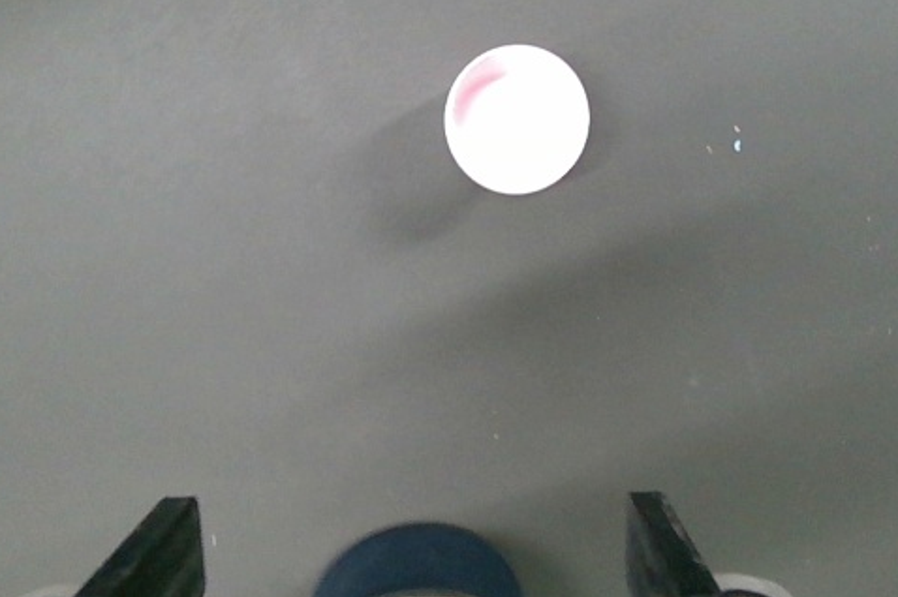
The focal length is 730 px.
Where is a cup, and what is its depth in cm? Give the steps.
Location: (513, 119)
Edges: (517, 45), (517, 196)
Span in the image = 196 - 45 = 151 px
Physical span ≈ 7.7 cm
Depth = focal length * physical span / span in the image = 730 * 7.7 / 151 = 37.2 cm
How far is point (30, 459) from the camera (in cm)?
47.7
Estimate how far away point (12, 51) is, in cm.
41.9
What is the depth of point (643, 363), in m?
0.50
